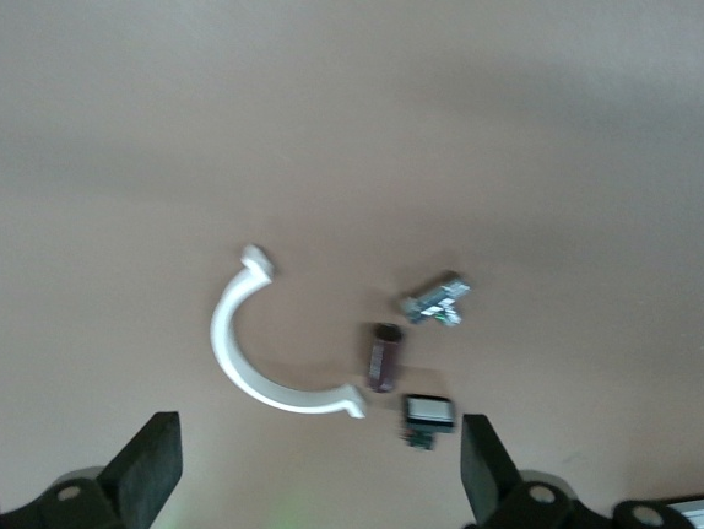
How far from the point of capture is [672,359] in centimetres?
45.4

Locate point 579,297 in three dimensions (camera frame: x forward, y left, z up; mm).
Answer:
(427, -205, -30)

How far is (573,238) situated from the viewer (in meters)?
0.402

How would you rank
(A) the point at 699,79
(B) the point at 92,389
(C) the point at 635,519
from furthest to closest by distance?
(B) the point at 92,389 → (A) the point at 699,79 → (C) the point at 635,519

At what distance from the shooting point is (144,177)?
38.8 cm

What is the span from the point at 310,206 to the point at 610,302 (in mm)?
282

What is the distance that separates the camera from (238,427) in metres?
0.511

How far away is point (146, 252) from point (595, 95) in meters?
0.387

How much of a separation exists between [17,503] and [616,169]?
0.748 meters

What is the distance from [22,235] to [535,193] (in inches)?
17.40

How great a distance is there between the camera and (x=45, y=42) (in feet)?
1.128

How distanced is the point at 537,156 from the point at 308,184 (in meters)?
0.183

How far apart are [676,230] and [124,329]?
1.655ft

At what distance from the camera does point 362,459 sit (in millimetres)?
526

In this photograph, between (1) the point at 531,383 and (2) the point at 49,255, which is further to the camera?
(1) the point at 531,383

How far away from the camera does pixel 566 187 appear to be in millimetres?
382

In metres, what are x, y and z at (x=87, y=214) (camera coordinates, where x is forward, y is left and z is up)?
(0.405, 0.227, 0.043)

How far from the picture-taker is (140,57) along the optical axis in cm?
34.7

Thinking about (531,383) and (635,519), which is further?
(531,383)

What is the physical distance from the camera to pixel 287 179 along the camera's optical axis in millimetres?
386

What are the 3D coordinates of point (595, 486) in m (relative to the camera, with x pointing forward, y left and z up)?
(0.535, -0.275, -0.251)

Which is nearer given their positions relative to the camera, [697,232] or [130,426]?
[697,232]

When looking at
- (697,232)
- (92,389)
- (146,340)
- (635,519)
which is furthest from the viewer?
(92,389)
